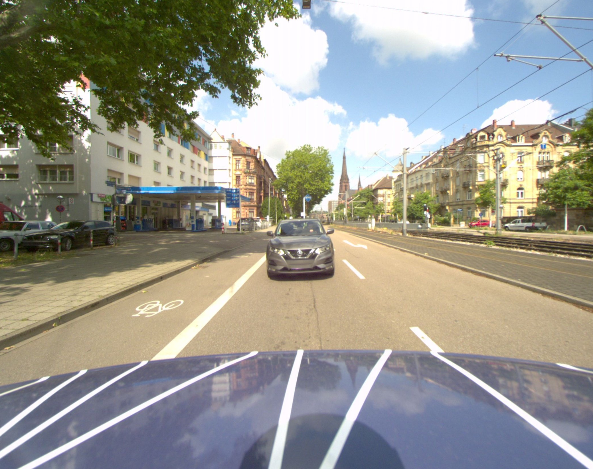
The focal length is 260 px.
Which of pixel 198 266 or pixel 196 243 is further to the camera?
pixel 196 243

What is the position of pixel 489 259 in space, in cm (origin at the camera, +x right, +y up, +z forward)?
(688, -87, 923)

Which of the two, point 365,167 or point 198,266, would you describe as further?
point 365,167

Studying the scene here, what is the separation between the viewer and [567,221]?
94.4 ft

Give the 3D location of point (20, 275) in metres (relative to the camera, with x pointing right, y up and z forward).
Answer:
(-7.81, -1.13, 7.55)

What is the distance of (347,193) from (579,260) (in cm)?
4394

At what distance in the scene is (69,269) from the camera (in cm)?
838

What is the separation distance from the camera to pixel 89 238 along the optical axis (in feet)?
42.9

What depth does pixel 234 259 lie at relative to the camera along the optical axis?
1168 cm

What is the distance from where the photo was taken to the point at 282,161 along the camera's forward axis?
61.0m

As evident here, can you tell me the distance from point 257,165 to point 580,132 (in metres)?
53.5

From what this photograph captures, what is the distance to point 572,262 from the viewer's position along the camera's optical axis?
9122 mm

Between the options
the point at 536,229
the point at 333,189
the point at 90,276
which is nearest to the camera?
the point at 90,276

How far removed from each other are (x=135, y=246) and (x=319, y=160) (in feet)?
174

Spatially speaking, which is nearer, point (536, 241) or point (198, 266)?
point (198, 266)

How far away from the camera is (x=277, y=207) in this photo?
5599 centimetres

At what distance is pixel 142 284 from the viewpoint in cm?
689

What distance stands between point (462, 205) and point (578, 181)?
34738 mm

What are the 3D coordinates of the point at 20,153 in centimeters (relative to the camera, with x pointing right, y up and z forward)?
(-2549, 755, 2407)

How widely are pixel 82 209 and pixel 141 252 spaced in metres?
17.4

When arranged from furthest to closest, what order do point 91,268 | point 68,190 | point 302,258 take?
point 68,190, point 91,268, point 302,258

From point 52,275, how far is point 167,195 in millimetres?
25310

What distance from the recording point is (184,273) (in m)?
8.70
